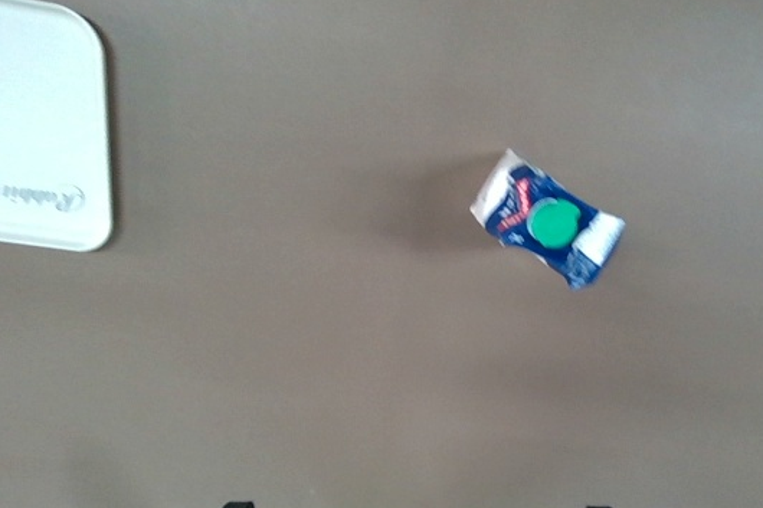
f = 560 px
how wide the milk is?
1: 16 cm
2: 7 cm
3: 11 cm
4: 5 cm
4
